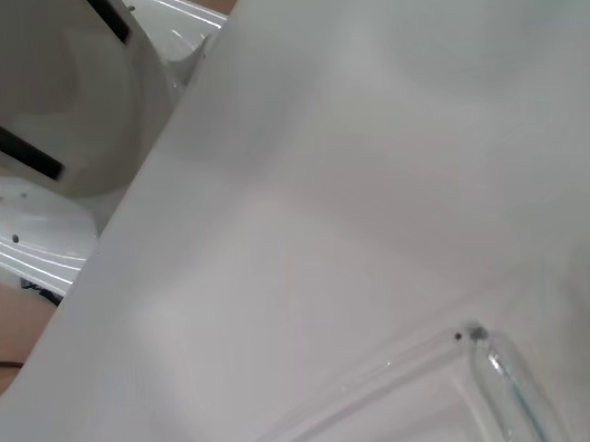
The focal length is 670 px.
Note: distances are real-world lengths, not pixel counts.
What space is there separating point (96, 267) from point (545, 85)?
19.9 cm

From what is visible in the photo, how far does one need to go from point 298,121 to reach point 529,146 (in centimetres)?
9.5

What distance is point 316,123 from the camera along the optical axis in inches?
11.26

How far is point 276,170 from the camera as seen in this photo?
11.17 inches

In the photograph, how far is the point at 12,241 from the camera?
0.808 meters

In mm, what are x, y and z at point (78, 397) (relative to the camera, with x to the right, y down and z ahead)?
(-85, 70, 272)

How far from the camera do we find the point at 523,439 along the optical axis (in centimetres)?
24.9

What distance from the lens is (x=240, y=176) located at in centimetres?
28.5

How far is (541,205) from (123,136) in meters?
0.523

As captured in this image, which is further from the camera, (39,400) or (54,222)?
(54,222)

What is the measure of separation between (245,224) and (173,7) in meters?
0.700

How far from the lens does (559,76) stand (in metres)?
0.276

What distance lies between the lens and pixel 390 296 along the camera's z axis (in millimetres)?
267

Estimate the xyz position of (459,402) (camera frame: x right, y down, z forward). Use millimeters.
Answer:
(63, 69, 255)

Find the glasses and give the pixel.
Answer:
(501,388)

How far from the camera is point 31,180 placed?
2.071 ft

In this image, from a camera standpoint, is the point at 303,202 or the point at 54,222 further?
the point at 54,222
